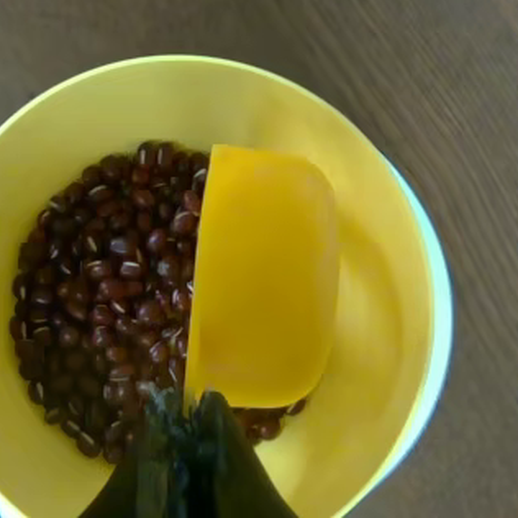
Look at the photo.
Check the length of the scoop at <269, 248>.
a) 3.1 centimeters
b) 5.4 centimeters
b
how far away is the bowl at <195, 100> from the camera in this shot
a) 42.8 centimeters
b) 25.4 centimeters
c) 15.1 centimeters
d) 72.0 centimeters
c
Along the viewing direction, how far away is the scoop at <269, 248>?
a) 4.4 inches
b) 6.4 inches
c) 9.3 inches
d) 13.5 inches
a
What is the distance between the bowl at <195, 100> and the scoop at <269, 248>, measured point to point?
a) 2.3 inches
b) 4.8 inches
a
